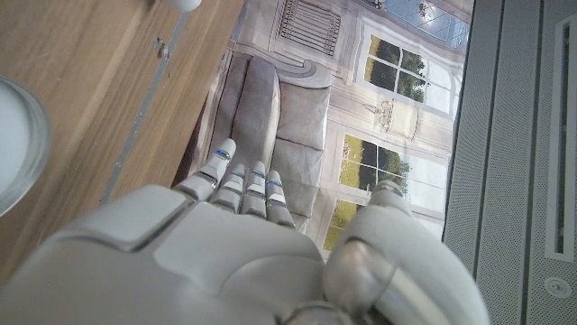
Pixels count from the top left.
1. From where this photo was taken, how far away is point (409, 55) in cm?
Approx. 74 centimeters
2. how much behind point (78, 76) is point (388, 139)
[cm]
Approx. 53 centimeters
3. Q: distance between point (100, 68) and point (78, 76) in cm?
Approx. 2 centimeters
4. Estimate the distance from the camera to point (100, 68). [cm]
Approx. 18 centimeters
5. Between point (524, 201) and point (334, 163), which is nearer the lens?
Point (334, 163)
6. Need depth of point (223, 24) from the camera. [cm]
Approx. 46 centimeters
7. Next, the distance between point (409, 55) and point (524, 201). [cm]
Approx. 98 centimeters
8. Distance from point (334, 163) to point (223, 24) in cm?
Approx. 44 centimeters
